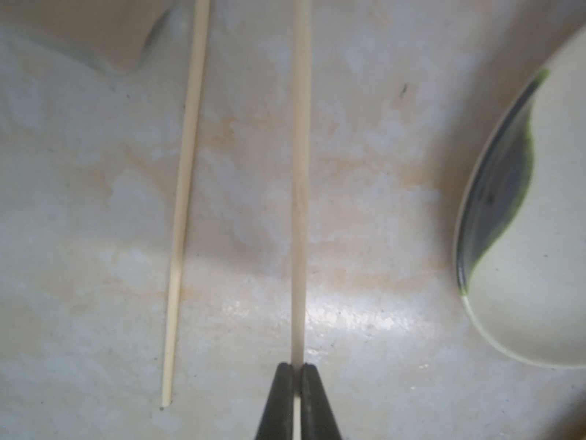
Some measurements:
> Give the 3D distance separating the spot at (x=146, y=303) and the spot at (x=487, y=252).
166 mm
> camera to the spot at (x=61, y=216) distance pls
105 mm
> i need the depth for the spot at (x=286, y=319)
126 mm
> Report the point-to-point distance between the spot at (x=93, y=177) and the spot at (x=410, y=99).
133 mm
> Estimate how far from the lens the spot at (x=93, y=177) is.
101 mm
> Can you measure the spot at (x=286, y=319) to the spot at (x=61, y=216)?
111 mm
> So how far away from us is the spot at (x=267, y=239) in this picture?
114 mm
